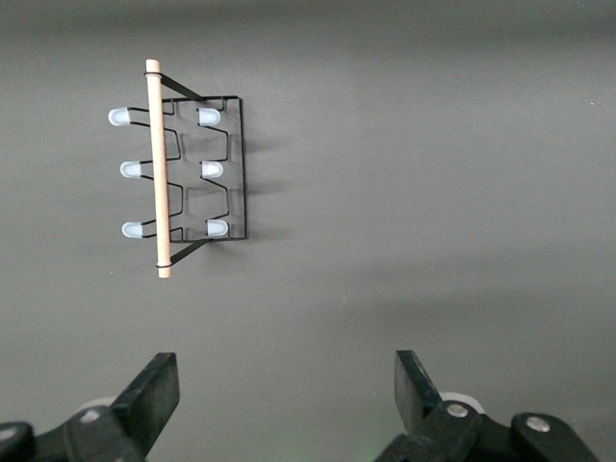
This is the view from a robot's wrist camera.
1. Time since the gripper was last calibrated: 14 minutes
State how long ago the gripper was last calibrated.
14 minutes ago
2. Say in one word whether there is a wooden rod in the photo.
Yes
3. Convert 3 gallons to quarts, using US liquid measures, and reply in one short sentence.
Three US gallons equal 12 quarts.
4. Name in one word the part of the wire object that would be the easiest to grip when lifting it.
Rod
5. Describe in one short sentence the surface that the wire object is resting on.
It is resting on a plain, smooth grey surface.
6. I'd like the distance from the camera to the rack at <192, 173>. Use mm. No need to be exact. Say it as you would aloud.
Six hundred eight millimetres.
